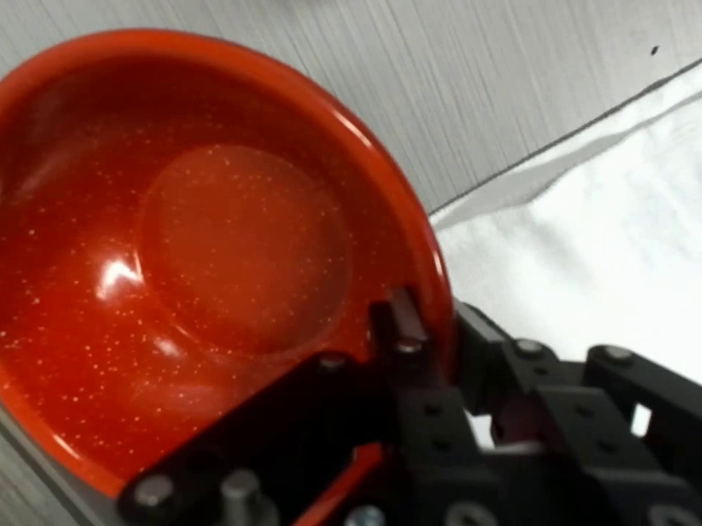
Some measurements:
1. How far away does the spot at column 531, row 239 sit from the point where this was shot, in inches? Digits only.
9.0
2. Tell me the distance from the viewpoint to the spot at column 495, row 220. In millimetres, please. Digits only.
229
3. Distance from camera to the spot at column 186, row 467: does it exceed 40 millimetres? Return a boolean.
True
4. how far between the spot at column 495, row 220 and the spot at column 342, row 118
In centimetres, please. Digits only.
11.2
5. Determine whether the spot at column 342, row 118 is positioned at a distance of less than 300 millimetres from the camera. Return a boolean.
True
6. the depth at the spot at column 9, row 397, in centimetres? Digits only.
17.9
